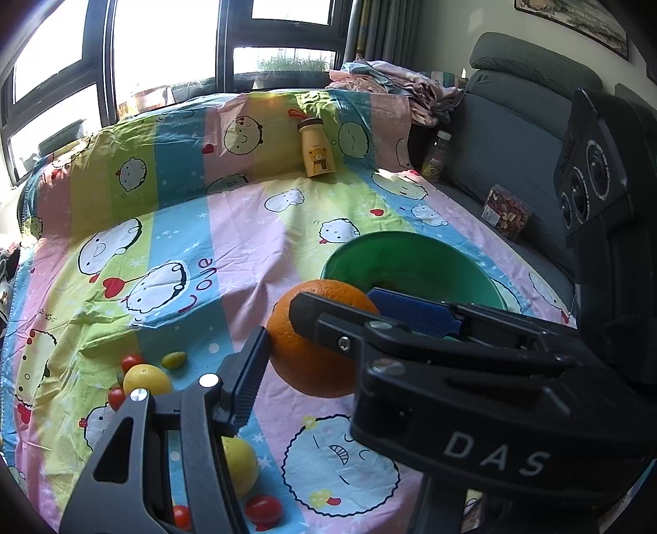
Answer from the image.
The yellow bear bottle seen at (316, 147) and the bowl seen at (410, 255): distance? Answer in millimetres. Looks like 347 millimetres.
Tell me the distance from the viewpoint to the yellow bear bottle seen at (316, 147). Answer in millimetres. Approximately 518 millimetres.
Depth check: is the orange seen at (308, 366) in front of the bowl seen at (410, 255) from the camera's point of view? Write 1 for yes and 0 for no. 1
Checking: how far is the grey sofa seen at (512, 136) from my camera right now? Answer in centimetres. Its depth is about 52.8 centimetres.
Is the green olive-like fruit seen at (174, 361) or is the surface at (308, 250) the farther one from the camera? Farther: the surface at (308, 250)
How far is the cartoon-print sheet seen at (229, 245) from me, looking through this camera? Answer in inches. Roughly 14.2 inches.
